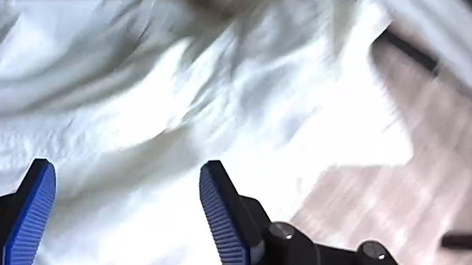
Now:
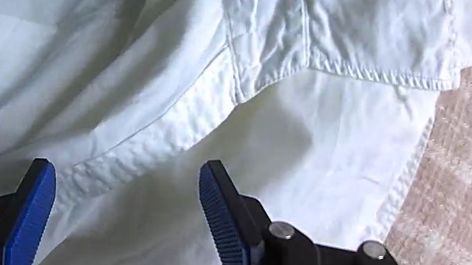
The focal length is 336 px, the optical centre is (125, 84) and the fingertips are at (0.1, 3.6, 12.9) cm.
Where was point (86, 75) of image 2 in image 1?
[78, 82]
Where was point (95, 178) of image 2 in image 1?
[63, 146]
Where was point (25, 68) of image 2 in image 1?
[38, 67]
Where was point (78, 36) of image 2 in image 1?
[81, 59]
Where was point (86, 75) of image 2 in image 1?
[77, 82]
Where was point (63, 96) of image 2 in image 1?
[59, 91]
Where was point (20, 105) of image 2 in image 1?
[28, 88]
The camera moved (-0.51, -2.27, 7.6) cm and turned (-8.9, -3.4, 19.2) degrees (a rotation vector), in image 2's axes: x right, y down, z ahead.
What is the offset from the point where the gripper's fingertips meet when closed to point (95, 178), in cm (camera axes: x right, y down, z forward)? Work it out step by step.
In image 1: (63, 146)
Lens distortion: small
With the camera's turn undone = (63, 146) rotated by (8.9, 3.4, -19.2) degrees = (99, 107)
Shift in y = 107 - 178 = -71 px
Pixels from centre = 107 - 84 = 23 px
Depth = (focal length × move down - pixels from centre × move ahead) / shift = (336 × (-2.27) - 23 × 7.6) / (-71) = (-762.72 - 174.8) / (-71) = -937.52 / (-71) = 13.2 cm
Right of the camera = (x - centre x) × depth / focal length = (95 - 125) × 13.2 / 336 = -1.2 cm
Down from the camera = (y - centre y) × depth / focal length = (178 - 84) × 13.2 / 336 = 3.7 cm
Offset = (right, down, depth) - fingertips = (-1.2, 3.7, 13.2) - (0.1, 3.6, 12.9) = (-1.3, 0.1, 0.3) cm
Is that point where the fingertips would close? yes
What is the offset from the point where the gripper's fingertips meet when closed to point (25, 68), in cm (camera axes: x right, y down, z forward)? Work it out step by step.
In image 1: (38, 67)
Lens distortion: small
With the camera's turn undone = (38, 67) rotated by (8.9, 3.4, -19.2) degrees = (48, 42)
Shift in y = 42 - 68 = -26 px
Pixels from centre = 42 - 84 = -42 px
Depth = (focal length × move down - pixels from centre × move ahead) / shift = (336 × (-2.27) - (-42) × 7.6) / (-26) = (-762.72 - (-319.2)) / (-26) = -443.52 / (-26) = 17.1 cm
Right of the camera ≈ -5.3 cm
Down from the camera ≈ -0.9 cm
Offset = (right, down, depth) - fingertips = (-5.3, -0.9, 17.1) - (0.1, 3.6, 12.9) = (-5.4, -4.5, 4.2) cm
Is that point where the fingertips would close? no
